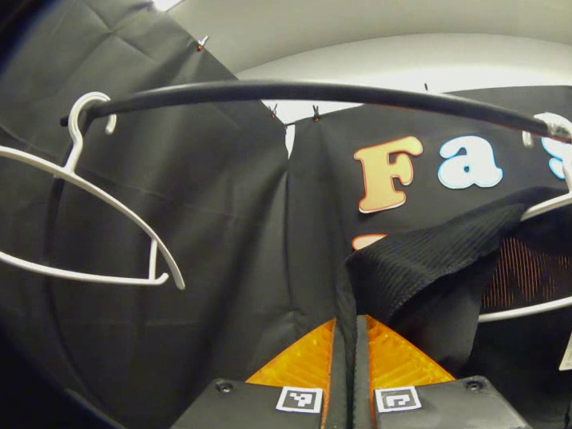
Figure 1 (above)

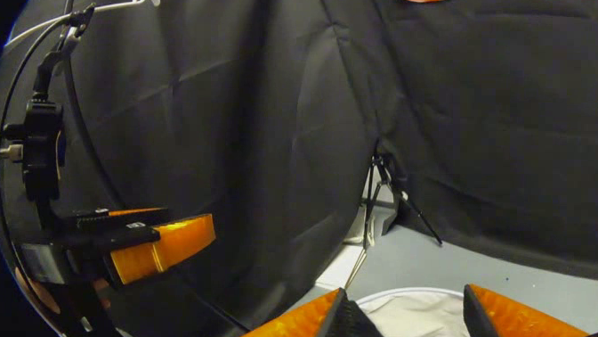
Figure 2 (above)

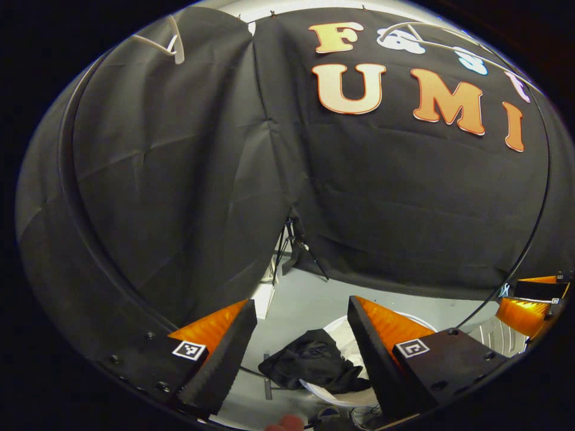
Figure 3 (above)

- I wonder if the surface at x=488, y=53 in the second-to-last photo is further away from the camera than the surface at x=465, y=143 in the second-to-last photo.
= No
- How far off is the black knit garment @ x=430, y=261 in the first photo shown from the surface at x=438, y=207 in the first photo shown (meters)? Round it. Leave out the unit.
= 0.73
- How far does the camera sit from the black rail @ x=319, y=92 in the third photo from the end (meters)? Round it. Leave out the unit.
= 0.17
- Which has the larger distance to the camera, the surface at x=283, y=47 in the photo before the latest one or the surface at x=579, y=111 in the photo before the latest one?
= surface at x=283, y=47 in the photo before the latest one
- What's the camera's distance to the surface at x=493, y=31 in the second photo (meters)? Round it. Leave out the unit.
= 0.55
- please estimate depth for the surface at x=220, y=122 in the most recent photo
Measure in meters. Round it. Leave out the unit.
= 0.63
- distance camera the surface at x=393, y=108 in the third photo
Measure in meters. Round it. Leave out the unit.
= 0.55
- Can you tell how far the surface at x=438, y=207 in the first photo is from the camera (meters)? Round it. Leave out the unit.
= 0.71
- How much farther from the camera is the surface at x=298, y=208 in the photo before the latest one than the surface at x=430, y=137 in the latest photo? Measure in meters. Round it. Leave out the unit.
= 0.60
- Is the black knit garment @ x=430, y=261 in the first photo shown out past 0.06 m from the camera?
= Yes
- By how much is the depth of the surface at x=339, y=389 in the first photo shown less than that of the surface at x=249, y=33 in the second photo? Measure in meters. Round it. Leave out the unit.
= 0.78
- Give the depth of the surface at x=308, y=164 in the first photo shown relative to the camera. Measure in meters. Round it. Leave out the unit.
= 1.11
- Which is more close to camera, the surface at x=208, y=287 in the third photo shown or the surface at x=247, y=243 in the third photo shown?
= surface at x=208, y=287 in the third photo shown
